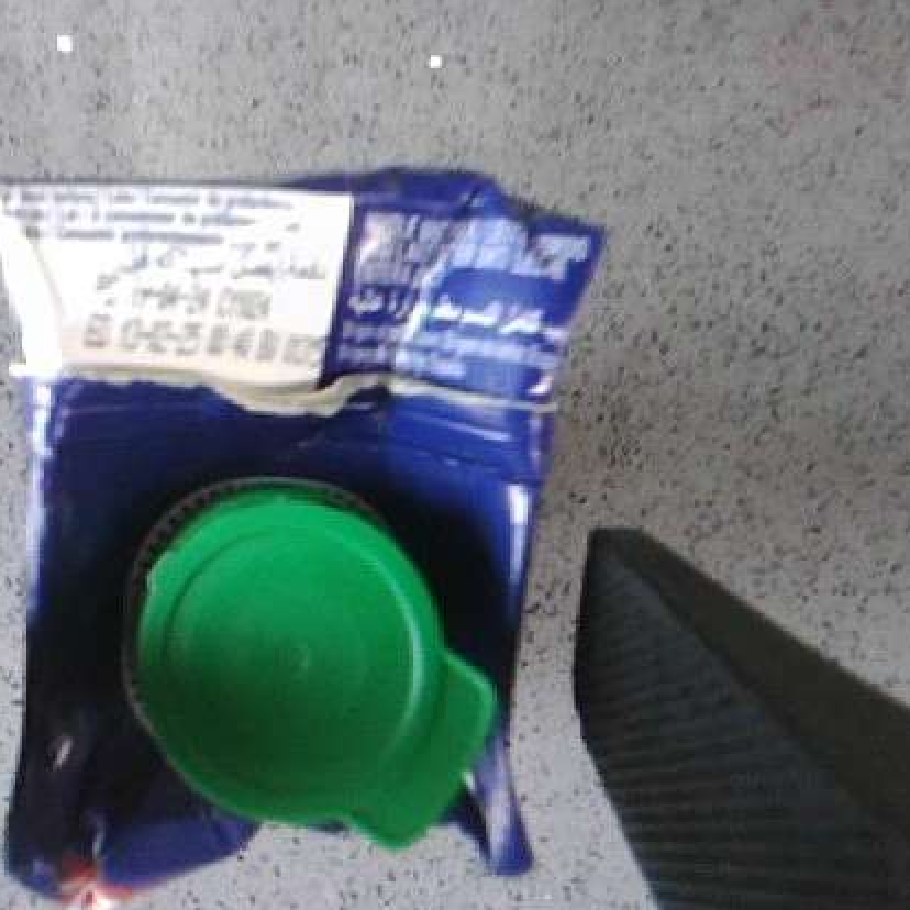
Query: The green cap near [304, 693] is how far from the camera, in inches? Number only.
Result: 4.3
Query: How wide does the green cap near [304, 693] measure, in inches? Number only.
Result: 1.2
